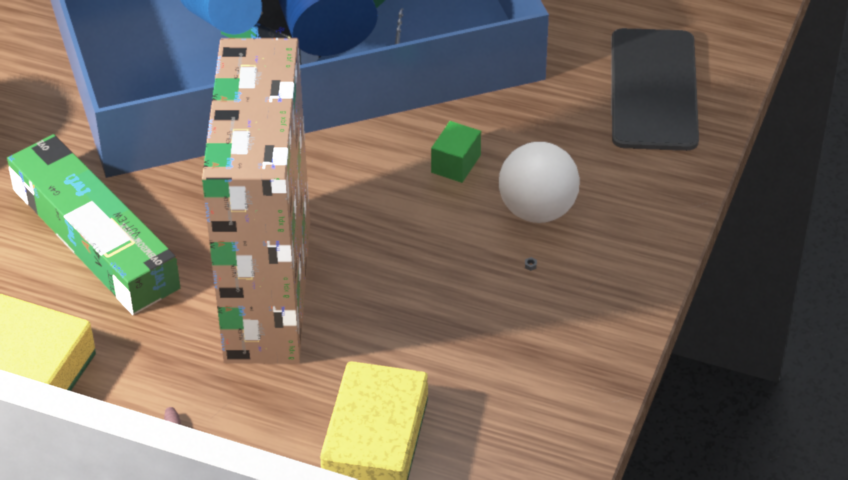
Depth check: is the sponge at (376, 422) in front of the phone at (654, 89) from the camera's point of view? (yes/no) yes
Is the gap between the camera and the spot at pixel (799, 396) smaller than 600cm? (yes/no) yes
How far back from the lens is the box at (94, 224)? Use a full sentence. From the viewpoint of this photo, the box at (94, 224) is 163cm away.
